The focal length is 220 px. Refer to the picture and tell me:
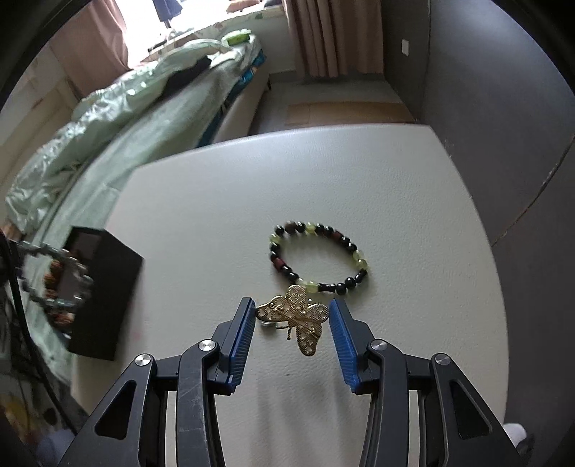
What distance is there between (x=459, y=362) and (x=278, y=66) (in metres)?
1.748

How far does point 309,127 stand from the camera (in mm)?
935

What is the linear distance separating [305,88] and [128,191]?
135.6cm

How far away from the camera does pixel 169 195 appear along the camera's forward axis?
0.735 feet

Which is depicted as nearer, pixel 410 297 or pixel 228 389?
pixel 228 389

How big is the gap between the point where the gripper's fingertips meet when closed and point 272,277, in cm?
3.4

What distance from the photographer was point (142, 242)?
201mm

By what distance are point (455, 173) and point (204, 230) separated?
244 mm

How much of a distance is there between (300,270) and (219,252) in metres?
0.069

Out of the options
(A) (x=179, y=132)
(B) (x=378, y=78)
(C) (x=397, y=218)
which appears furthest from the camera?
(B) (x=378, y=78)

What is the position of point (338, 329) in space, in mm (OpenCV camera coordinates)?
(22, 37, 94)

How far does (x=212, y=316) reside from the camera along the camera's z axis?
15.0cm

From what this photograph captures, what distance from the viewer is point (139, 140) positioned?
0.356 meters

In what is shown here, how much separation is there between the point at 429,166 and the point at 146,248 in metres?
0.293

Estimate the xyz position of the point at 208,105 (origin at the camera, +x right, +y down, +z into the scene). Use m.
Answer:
(-0.233, -0.404, 0.504)

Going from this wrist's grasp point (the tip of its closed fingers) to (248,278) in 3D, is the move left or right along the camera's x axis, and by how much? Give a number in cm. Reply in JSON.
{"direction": "left", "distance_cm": 3.2}

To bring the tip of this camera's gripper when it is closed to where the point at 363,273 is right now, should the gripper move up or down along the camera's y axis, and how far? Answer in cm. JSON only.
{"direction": "up", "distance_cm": 1.9}

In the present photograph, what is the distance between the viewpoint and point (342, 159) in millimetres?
194

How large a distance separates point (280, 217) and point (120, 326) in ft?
0.612

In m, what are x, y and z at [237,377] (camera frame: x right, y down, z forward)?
(-0.020, 0.049, 0.071)

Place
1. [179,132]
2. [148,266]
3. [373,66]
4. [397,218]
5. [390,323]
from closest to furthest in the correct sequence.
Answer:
[390,323], [397,218], [148,266], [179,132], [373,66]

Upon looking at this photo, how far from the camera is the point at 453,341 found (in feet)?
0.344

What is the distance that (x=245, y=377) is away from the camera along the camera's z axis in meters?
0.125

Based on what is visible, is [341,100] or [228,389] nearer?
[228,389]

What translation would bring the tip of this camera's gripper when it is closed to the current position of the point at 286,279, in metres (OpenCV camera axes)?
(-0.003, -0.014, 0.024)

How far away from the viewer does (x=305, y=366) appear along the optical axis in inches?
4.85
